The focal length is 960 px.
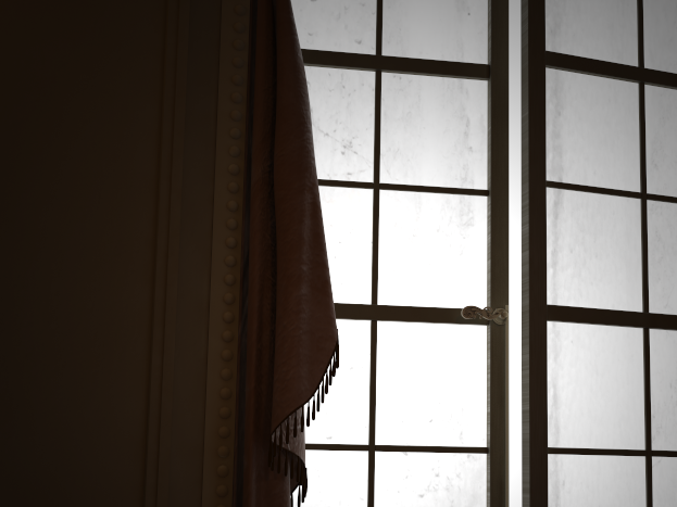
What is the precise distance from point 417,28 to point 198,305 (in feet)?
3.15

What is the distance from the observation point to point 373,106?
2400 mm

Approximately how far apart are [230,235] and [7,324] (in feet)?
1.55

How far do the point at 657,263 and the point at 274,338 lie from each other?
1.01 m

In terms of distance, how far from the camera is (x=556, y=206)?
229cm

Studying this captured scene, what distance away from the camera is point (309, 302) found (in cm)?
188

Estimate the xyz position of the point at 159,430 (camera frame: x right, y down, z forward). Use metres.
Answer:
(-0.35, 0.34, 1.86)

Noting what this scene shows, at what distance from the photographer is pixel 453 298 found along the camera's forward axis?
7.61 feet

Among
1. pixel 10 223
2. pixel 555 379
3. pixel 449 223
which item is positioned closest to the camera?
pixel 10 223

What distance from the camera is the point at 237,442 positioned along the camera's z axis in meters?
1.92

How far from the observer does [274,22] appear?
2.12 meters

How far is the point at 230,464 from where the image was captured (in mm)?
1906

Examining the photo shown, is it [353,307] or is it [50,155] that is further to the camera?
[353,307]

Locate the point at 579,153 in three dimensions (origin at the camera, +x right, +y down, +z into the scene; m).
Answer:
(0.58, -0.24, 2.34)

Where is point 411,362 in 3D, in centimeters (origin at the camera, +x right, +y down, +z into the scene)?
(17, 26, 227)

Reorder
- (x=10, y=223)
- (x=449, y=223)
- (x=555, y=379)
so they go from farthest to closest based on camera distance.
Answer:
1. (x=449, y=223)
2. (x=555, y=379)
3. (x=10, y=223)

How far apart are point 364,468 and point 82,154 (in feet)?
3.05

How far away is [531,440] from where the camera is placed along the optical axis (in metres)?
2.13

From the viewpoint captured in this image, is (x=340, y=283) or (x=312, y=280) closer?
(x=312, y=280)

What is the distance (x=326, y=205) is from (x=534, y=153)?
0.51 metres

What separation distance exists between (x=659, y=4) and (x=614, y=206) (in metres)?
0.56

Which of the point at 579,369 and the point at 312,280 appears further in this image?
the point at 579,369

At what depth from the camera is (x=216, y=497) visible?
188cm
